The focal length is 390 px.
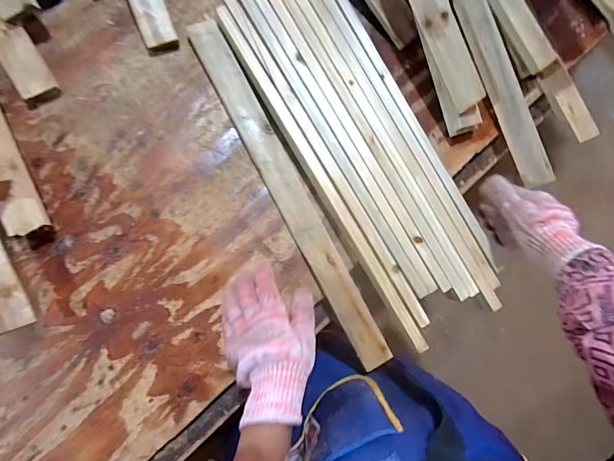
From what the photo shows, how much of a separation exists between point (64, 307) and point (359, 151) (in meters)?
0.40

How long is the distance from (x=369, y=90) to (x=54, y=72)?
0.39 m

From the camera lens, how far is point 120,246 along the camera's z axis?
473mm

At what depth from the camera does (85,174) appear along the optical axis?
0.47 m

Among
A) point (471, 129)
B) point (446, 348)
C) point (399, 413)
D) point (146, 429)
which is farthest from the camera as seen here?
point (446, 348)

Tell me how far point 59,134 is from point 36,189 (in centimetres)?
7.8

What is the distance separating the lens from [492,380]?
128.4cm

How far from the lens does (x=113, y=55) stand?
0.49 metres

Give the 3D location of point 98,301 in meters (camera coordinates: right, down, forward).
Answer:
(-0.250, 0.085, 0.463)

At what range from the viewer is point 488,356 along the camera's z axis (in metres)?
1.31

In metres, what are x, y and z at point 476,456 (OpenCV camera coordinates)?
(0.157, 0.210, 0.359)

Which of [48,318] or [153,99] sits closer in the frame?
[48,318]

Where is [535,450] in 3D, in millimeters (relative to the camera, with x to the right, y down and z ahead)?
(711, 682, 1201)

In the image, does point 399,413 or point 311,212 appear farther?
point 311,212

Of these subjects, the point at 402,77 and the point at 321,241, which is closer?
the point at 321,241

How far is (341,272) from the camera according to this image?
495mm

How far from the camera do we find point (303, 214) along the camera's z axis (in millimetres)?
497

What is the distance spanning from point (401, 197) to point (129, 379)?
399 mm

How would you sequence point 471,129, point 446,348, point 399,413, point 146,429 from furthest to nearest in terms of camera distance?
point 446,348, point 471,129, point 146,429, point 399,413

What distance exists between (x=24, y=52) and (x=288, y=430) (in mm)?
513

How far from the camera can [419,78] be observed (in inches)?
21.79

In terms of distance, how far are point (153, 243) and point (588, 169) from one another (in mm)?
1526

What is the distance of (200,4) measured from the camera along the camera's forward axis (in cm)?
51.9
